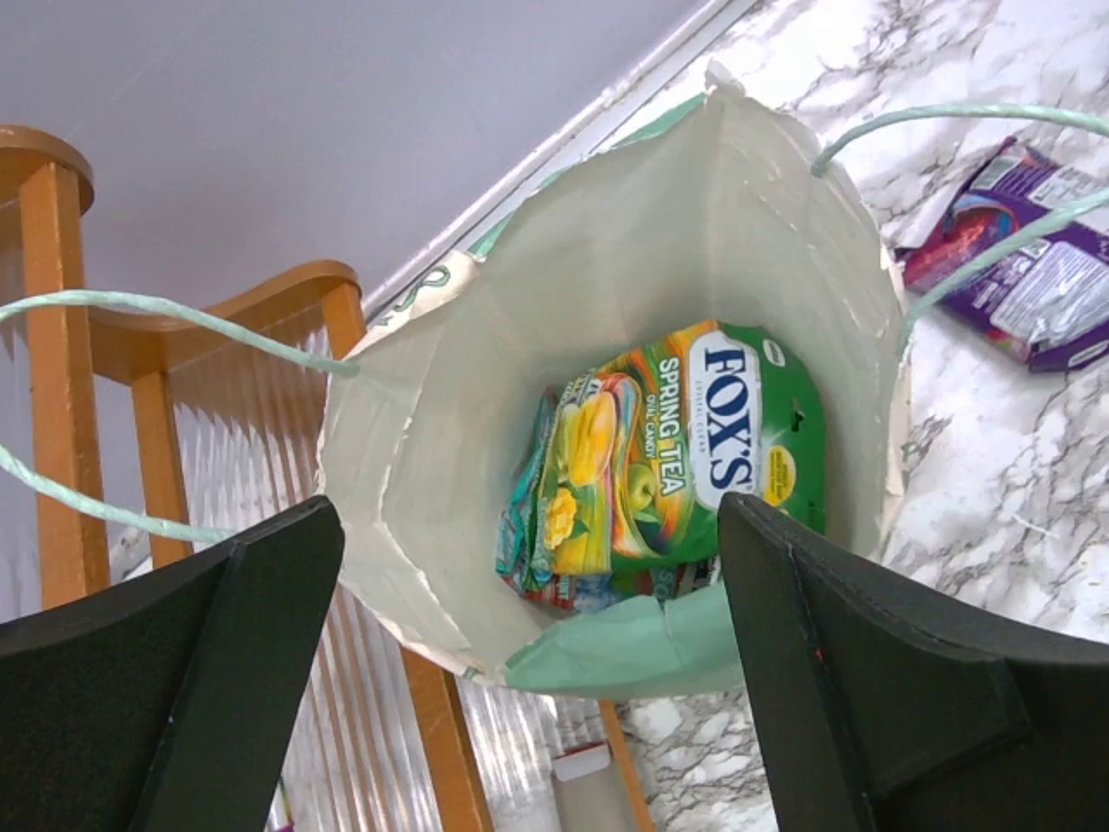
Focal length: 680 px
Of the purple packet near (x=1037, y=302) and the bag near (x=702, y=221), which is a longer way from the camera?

the purple packet

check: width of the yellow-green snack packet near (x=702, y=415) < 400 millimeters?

yes

